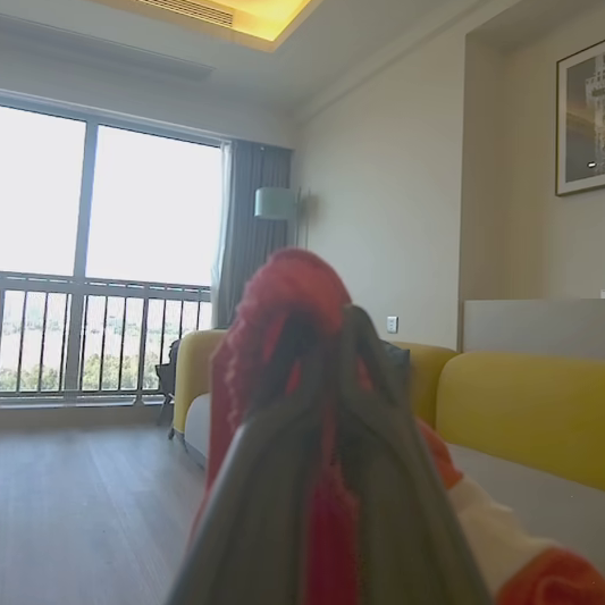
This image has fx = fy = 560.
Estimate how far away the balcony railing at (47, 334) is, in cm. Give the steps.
Real span ≈ 69.7 cm
Edges: (44, 398), (51, 275)
Apparent span = sqrt((51 - 44)^2 + (398 - 275)^2) = 123 px
Depth = focal length * real span / apparent span = 560 * 69.7 / 123 = 317.3 cm
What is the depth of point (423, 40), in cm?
270.9
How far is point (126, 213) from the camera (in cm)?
338.3
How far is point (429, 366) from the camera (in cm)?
200.5
